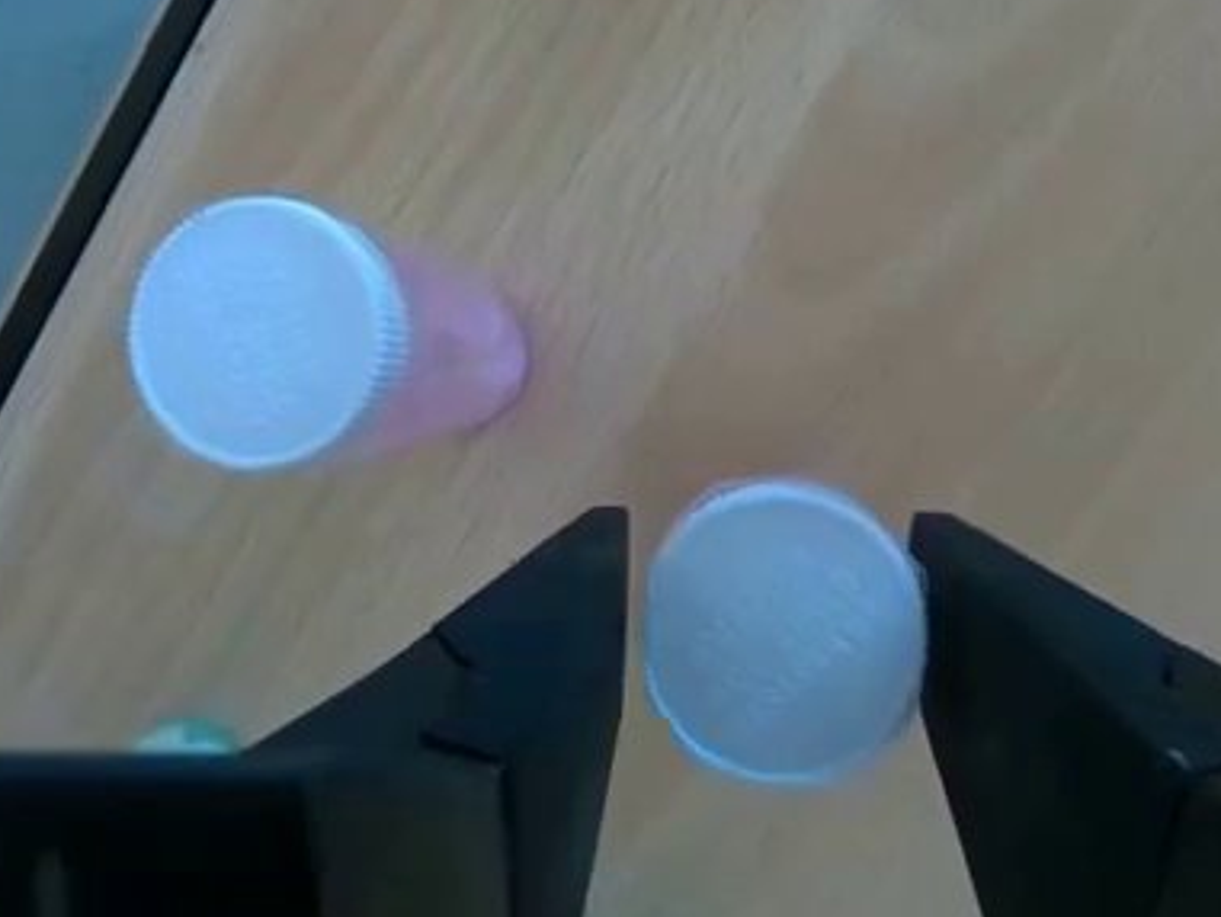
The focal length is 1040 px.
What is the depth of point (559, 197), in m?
0.16
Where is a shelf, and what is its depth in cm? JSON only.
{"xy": [1184, 213], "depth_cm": 14.7}
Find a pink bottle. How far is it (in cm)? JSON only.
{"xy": [786, 633], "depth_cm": 9.0}
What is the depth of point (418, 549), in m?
0.16
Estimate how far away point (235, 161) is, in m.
0.16
